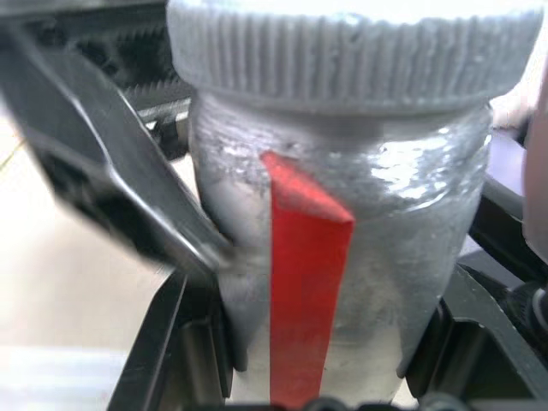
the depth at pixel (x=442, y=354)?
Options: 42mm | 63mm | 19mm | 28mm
63mm
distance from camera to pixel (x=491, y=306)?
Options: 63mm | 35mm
63mm
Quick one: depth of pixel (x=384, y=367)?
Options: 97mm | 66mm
66mm
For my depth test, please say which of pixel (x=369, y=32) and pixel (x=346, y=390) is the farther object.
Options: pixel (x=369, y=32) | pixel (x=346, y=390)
pixel (x=346, y=390)
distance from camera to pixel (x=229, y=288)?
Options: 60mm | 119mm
60mm
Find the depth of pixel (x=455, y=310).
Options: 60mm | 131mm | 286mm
60mm
